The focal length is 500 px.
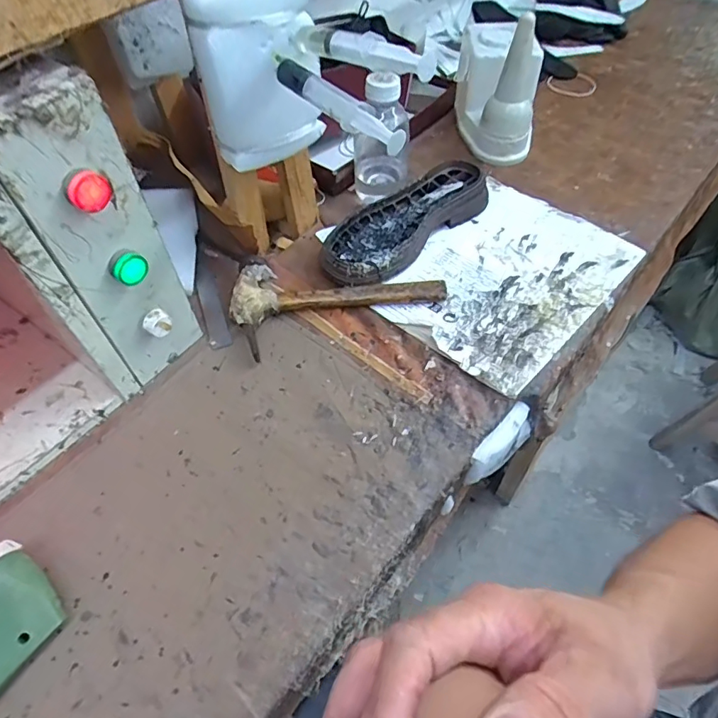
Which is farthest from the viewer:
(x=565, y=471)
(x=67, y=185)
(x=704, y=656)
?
(x=565, y=471)

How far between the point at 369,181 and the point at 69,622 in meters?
0.576

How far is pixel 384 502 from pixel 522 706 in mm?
296

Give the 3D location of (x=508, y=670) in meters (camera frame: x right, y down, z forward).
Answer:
(0.055, 0.115, 0.186)

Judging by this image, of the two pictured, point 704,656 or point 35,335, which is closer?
point 704,656

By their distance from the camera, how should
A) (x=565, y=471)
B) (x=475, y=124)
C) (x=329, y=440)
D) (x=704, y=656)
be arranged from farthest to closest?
(x=565, y=471), (x=475, y=124), (x=329, y=440), (x=704, y=656)

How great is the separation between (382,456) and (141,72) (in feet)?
1.652

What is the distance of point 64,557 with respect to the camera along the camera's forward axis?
1.376 ft

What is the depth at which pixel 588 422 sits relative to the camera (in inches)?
48.25

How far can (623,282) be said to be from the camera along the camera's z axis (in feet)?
1.900

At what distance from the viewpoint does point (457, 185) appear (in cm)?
65.0

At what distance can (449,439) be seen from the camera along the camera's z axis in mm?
477

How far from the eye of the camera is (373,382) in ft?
1.695

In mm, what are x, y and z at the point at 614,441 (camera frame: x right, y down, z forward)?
(611, 197, 1199)

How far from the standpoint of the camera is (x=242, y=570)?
1.353 ft

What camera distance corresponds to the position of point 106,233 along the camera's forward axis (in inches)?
15.90

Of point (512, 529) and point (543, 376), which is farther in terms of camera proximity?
point (512, 529)

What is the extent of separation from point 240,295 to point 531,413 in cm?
33.5

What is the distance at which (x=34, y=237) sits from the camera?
36.1 cm

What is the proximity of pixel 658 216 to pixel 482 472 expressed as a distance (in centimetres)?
42.1

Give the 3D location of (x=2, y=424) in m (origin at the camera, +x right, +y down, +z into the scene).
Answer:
(-0.348, 0.064, 0.490)

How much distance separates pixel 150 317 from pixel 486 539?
87.4 cm

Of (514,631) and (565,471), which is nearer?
(514,631)
